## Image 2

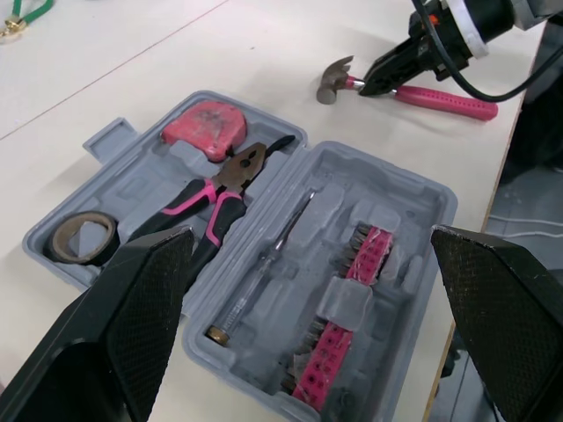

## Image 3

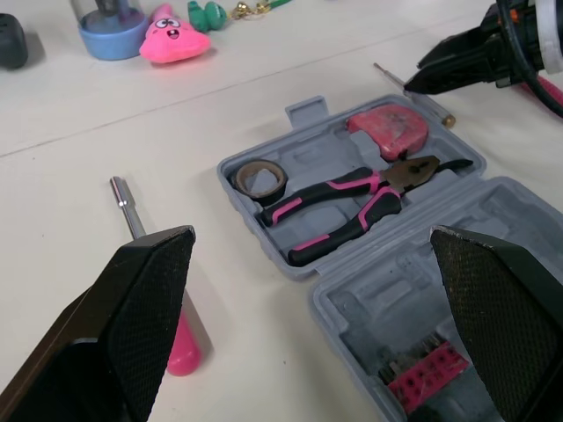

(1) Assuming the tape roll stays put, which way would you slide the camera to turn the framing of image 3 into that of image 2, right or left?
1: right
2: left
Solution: 1: right
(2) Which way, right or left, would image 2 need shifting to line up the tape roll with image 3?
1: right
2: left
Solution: 1: right
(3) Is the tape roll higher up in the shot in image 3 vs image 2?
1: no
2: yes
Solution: 2: yes
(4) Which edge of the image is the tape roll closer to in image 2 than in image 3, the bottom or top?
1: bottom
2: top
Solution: 1: bottom
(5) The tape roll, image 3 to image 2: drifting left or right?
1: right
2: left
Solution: 2: left
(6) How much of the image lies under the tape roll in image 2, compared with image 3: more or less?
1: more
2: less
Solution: 2: less
